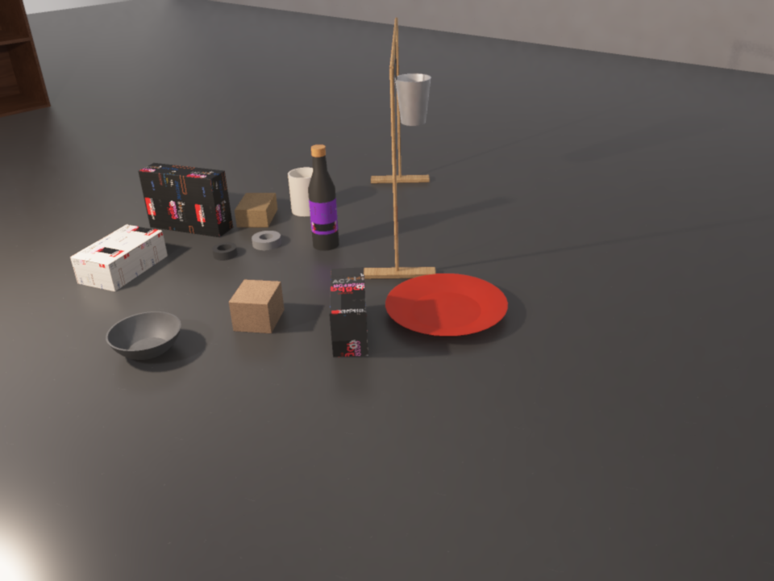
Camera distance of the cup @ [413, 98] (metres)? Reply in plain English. I'd say 1.64 metres.
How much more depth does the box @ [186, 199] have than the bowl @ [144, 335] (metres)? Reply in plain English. Depth difference is 0.36 metres.
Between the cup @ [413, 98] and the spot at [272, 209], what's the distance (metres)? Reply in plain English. Around 0.44 metres, point to point.
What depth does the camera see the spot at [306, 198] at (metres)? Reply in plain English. The depth is 1.74 metres.
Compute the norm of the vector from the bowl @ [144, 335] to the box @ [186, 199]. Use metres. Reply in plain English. approx 0.46 metres
